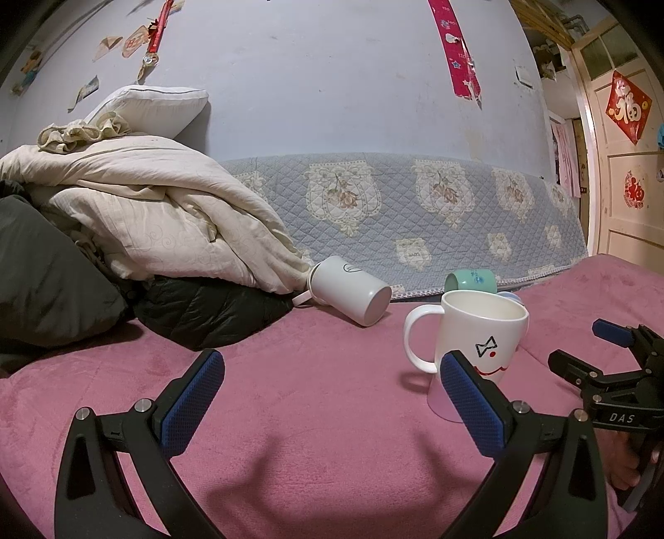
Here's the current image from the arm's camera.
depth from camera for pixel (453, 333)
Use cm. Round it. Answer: About 17 centimeters.
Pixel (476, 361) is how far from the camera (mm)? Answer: Close to 160 millimeters.
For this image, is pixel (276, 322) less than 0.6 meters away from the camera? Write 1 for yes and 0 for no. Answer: 1
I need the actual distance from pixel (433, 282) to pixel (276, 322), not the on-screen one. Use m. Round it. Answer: ~0.39 meters
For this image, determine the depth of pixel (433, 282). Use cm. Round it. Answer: I'd estimate 58 centimeters.
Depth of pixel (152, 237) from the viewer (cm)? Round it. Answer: I'd estimate 27 centimeters.
